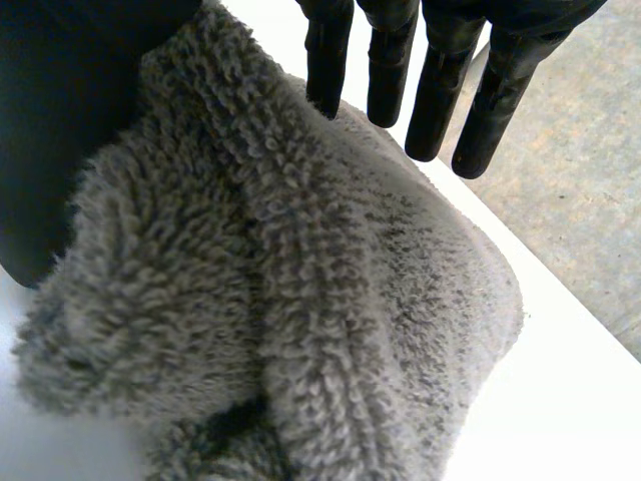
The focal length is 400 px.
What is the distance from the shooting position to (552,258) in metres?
0.66

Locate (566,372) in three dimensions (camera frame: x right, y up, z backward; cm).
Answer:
(18.7, -10.1, -29.4)

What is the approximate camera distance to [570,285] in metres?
0.63

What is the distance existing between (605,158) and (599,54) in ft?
0.63

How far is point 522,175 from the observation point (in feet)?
2.39

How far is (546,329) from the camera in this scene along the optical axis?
34.5cm

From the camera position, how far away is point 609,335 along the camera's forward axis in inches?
21.76

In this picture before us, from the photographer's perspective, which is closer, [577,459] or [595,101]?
[577,459]

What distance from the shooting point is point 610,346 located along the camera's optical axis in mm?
487

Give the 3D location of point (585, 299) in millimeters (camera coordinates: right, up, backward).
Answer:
(421, -97, -614)

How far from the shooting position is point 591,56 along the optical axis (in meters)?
0.68

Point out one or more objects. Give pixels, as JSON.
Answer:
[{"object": "fluffy towel", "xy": [300, 301]}]

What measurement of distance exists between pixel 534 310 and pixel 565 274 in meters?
0.34

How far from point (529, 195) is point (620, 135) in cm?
15.9

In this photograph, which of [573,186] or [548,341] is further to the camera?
[573,186]

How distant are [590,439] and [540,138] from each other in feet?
2.05

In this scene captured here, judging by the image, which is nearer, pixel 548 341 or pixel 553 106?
pixel 548 341

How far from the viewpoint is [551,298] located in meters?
0.47
